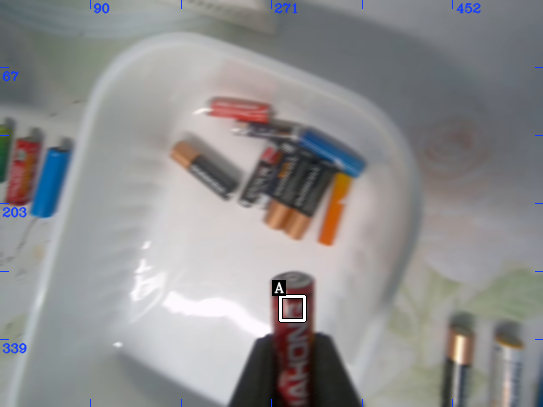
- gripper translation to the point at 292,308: 0.2cm right, 2.0cm up, 0.4cm back
